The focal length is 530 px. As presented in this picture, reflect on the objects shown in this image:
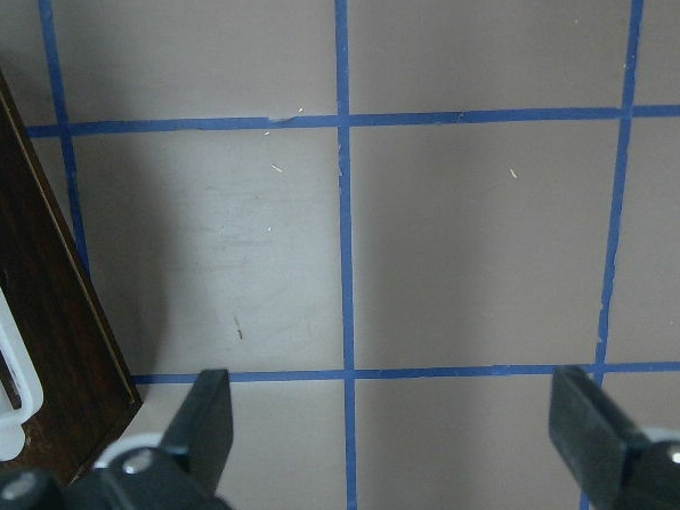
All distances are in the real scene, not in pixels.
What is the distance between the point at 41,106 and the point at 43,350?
20.3cm

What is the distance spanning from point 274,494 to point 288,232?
0.28 m

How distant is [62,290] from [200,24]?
0.24m

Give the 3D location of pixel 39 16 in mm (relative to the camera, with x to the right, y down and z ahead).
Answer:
(-242, -192, 432)

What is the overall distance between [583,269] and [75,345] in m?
0.44

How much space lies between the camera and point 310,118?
17.62 inches

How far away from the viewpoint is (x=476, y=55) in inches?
16.95

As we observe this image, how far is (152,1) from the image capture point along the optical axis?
42.7cm

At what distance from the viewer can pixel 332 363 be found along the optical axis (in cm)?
50.6

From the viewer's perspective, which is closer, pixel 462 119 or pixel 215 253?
pixel 462 119

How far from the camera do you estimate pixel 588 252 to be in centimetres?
47.1

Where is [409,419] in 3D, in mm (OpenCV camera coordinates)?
(67, 160, 520)

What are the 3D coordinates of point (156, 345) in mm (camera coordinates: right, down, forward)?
(-172, 85, 505)

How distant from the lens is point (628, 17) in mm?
420

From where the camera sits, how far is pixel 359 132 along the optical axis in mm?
450

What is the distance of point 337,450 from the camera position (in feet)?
1.74

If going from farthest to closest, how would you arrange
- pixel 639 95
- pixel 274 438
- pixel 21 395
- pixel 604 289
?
pixel 274 438
pixel 604 289
pixel 639 95
pixel 21 395

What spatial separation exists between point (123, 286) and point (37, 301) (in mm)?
86

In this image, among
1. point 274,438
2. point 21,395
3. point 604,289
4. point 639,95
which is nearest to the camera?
point 21,395

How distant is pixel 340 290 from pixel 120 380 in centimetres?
21.7

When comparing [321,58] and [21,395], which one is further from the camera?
[321,58]

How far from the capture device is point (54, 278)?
437 mm
